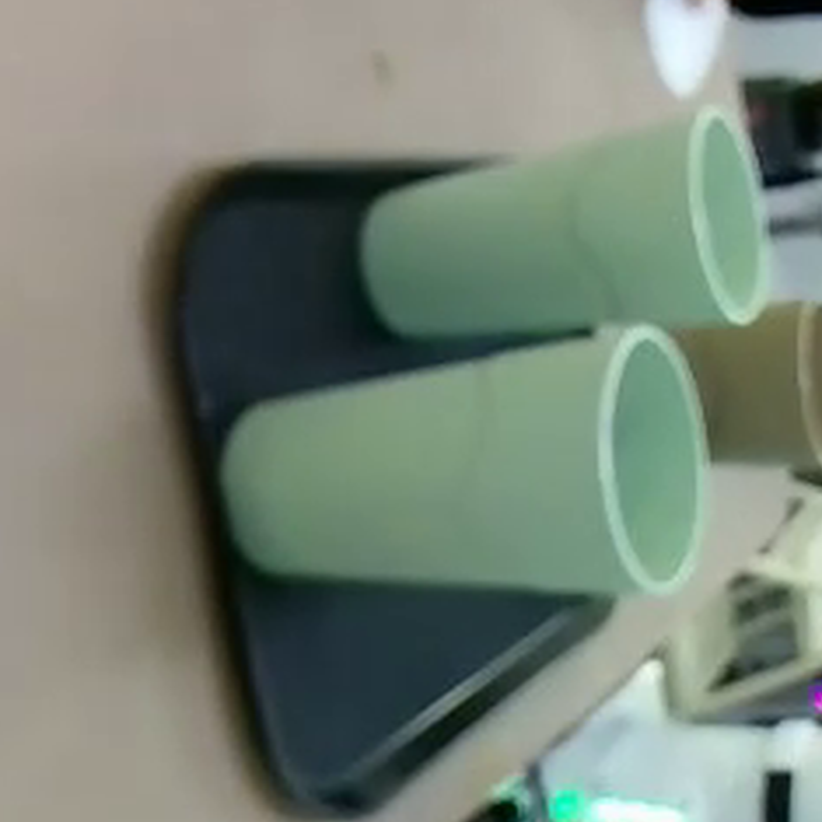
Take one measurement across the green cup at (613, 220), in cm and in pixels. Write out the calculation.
Real size ≈ 17.5 cm
Opposite edges: (363, 231), (765, 214)
Size in the image = √((765 - 363)² + (231 - 214)²) = 402 px
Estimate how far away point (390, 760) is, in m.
0.539
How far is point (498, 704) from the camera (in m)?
0.613
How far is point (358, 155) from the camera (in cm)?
54.9
